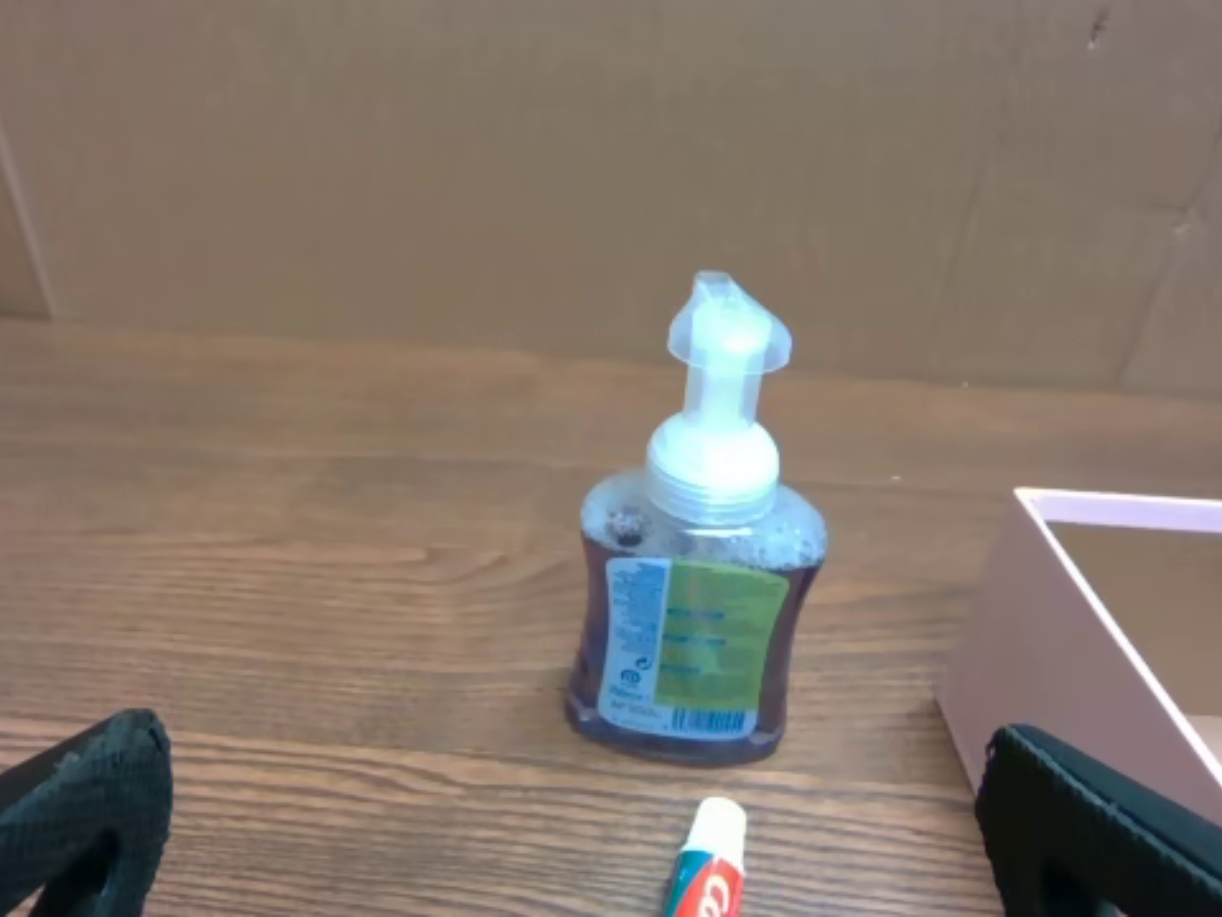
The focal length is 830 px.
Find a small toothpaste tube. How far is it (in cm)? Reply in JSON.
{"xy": [709, 877], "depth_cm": 24.6}
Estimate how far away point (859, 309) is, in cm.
59.4
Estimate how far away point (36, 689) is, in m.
0.32
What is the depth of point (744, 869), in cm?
27.2
